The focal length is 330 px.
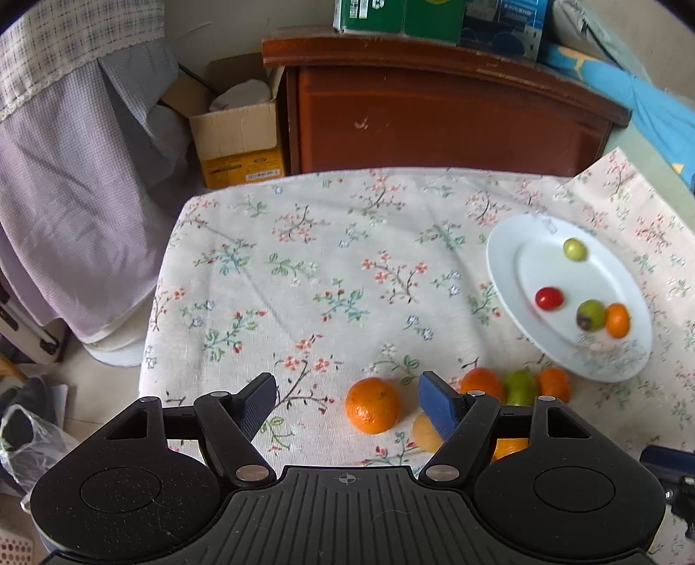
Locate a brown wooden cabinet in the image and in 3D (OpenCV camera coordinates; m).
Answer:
[434,113], at (0.092, -0.199, 0.296)

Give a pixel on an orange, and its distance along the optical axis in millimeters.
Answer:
[372, 405], 171 millimeters

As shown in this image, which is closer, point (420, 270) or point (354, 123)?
point (420, 270)

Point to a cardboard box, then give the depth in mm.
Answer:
(239, 130), 387 mm

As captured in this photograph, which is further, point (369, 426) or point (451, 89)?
point (451, 89)

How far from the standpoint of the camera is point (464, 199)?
0.328 meters

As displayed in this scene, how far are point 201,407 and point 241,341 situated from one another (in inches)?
5.28

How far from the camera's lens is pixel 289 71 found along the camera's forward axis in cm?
24.8

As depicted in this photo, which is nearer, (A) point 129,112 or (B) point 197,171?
(A) point 129,112

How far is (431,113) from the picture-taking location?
0.297 meters

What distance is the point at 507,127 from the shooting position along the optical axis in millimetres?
313

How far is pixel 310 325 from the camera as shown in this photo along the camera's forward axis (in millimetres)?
231

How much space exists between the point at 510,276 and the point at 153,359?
0.293m

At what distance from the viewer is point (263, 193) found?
0.323 meters

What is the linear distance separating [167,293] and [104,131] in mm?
244

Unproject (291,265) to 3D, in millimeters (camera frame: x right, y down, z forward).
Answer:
(-48, -29, 267)

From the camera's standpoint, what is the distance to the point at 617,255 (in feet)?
0.979

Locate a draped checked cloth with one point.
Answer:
(73,173)

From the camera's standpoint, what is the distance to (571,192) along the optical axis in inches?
14.40

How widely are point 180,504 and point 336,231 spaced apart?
27.1cm

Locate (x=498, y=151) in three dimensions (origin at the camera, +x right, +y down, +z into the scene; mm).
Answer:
(187, -186, 342)
